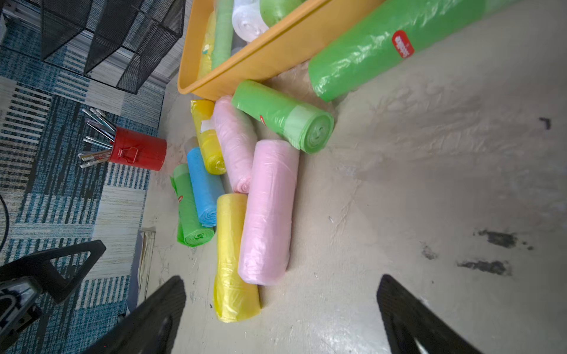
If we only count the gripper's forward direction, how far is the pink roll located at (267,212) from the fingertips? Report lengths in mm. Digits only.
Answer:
101
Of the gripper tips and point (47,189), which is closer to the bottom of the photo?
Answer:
The gripper tips.
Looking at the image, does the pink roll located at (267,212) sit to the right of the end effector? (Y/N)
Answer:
N.
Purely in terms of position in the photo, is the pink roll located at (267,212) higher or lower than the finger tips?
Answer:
Higher.
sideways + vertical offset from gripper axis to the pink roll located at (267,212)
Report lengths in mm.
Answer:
14 to the left, 32 down
